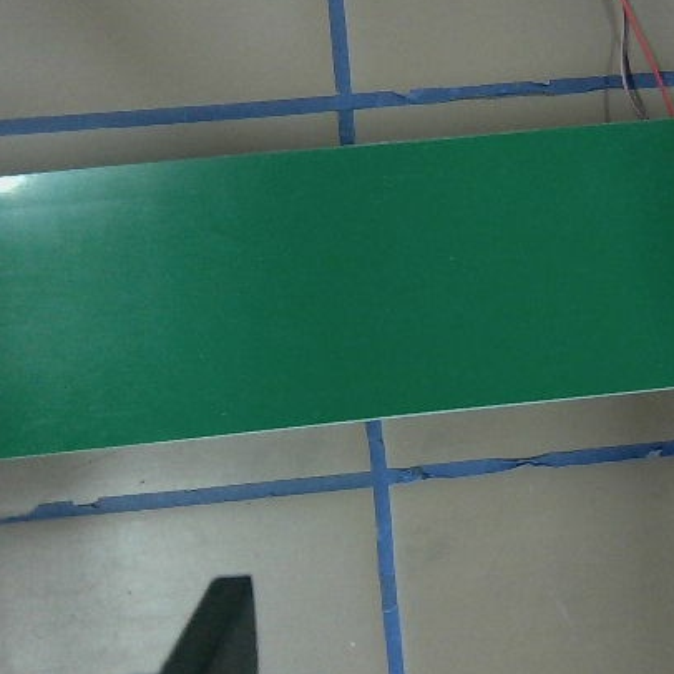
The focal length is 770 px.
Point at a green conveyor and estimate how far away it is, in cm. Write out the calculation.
Location: (103, 307)
Endpoints: (396, 145), (419, 410)
Size in pixels = sqrt((419 - 396)^2 + (410 - 145)^2) = 266 px
True size ≈ 14.5 cm
Depth = focal length * true size / size in pixels = 770 * 14.5 / 266 = 42.0 cm
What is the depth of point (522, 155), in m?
0.424
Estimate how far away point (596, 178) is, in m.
0.427
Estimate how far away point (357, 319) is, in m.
0.419
